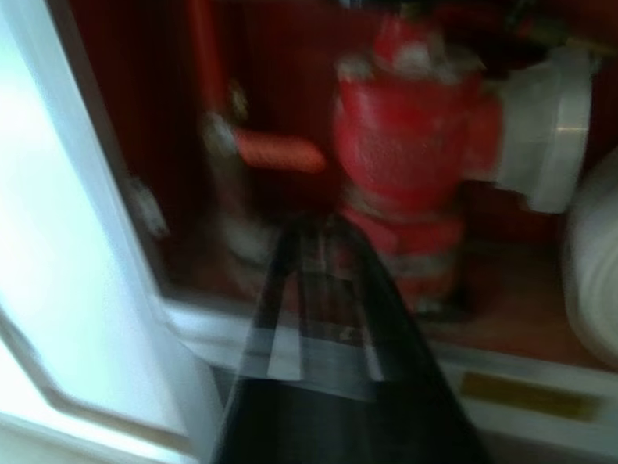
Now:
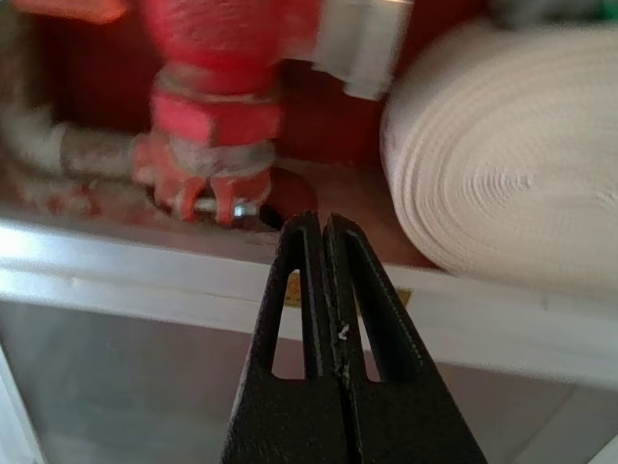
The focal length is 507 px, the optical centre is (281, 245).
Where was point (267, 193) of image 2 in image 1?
[450, 287]
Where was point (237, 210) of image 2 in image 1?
[422, 304]
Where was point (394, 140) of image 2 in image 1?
[581, 249]
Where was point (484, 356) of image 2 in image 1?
out of view
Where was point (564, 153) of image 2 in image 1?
out of view
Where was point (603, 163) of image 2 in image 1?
out of view
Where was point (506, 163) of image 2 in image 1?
out of view
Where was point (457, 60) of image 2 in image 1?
out of view
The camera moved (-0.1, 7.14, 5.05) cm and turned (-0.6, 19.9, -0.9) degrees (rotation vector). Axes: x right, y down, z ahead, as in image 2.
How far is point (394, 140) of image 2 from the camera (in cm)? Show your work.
Match in image 1: (581, 249)
Lens distortion: small
Without the rotation = (581, 249) rotated by (0.6, -19.9, 0.9) degrees = (377, 246)
Shift in y = 246 - 140 = 106 px
Pixels from centre = 246 - 245 = 1 px
Depth = (focal length · move down - pixels from centre · move ahead) / shift = (507 · 7.14 - 1 · 5.05) / 106 = (3619.98 - 5.05) / 106 = 3614.93 / 106 = 34.1 cm
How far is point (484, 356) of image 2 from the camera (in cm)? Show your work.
Match in image 1: out of view, so can't triangulate
Estimated depth ≈ 38.4 cm
